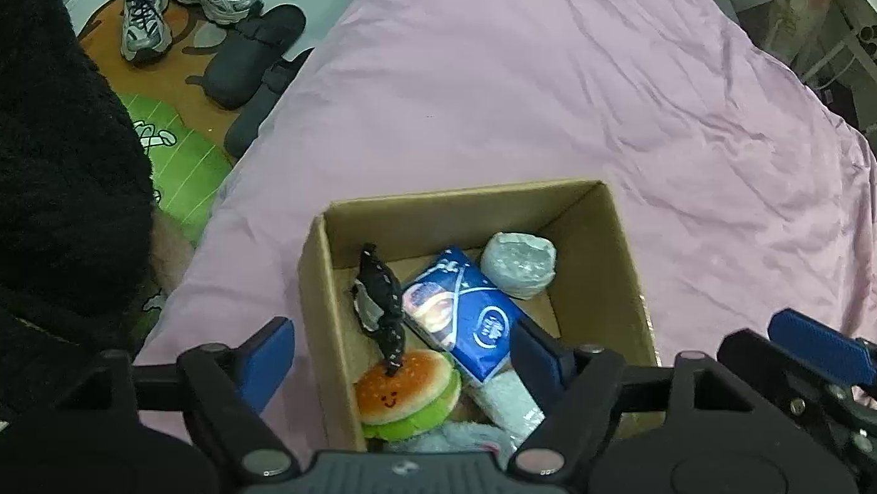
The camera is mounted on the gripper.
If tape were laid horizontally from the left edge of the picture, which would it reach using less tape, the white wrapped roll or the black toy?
The black toy.
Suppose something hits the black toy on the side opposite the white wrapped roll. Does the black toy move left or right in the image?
Right.
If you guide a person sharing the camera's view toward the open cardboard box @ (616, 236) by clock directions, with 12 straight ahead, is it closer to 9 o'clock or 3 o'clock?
3 o'clock.
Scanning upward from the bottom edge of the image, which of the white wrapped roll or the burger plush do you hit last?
The white wrapped roll.
